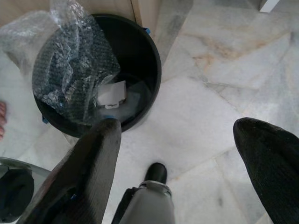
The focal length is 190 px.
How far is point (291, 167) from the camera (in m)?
0.062
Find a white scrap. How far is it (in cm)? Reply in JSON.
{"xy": [112, 94], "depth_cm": 62.6}
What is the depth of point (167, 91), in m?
0.658
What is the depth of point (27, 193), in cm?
31.9
